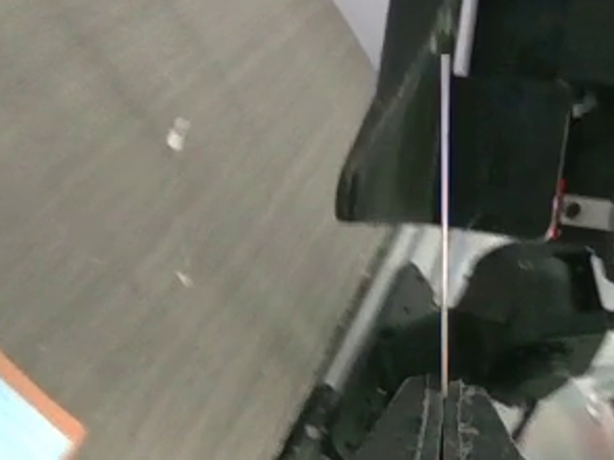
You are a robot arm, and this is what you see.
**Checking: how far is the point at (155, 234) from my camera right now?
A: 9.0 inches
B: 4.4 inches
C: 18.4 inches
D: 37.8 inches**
C

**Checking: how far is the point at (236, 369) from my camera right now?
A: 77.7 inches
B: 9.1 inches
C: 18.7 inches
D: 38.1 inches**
C

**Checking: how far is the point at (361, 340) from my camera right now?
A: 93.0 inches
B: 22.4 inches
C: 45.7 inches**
B

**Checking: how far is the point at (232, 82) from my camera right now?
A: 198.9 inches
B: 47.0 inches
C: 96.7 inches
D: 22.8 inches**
D

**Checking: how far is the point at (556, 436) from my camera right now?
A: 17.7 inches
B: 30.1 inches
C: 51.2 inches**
B

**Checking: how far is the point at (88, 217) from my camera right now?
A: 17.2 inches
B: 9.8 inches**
A

